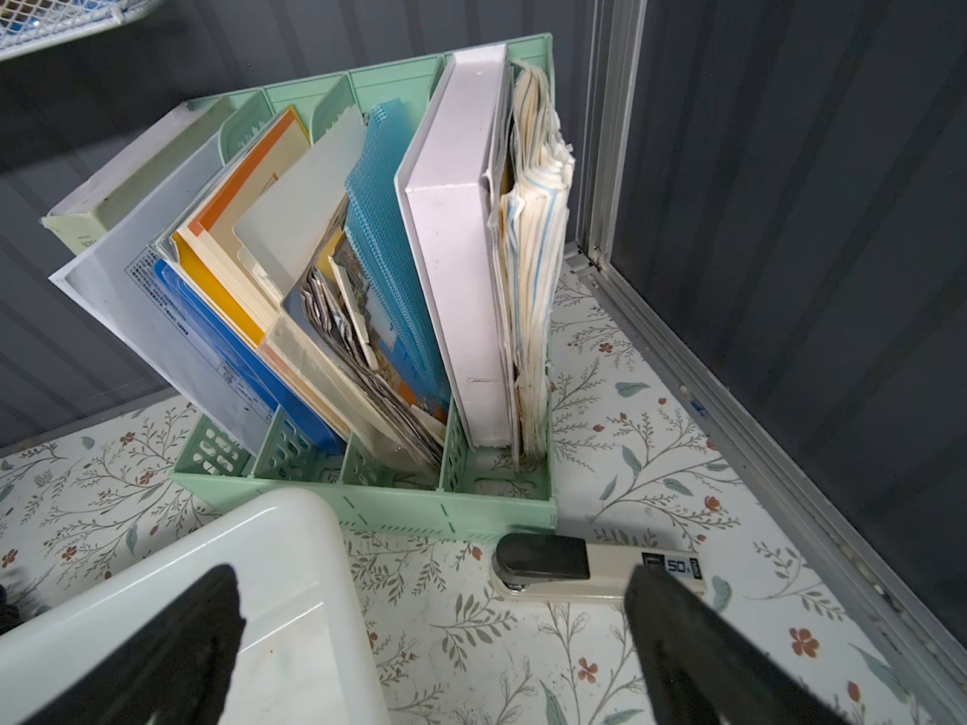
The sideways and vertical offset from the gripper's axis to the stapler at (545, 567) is 0.074 m to the right and 0.170 m down.
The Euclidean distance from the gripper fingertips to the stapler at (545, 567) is 0.230 m.
